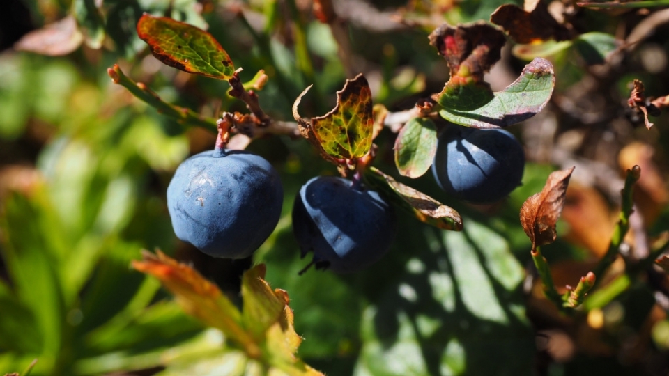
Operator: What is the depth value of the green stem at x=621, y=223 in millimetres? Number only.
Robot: 81
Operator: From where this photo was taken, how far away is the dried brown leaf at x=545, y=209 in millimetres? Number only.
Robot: 71
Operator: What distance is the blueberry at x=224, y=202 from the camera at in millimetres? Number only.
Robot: 68
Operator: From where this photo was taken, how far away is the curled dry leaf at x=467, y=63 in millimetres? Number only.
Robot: 72
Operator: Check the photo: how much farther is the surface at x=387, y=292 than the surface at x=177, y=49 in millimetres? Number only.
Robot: 29
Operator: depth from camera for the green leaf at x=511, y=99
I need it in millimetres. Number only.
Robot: 69
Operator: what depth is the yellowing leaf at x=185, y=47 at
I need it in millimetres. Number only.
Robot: 69
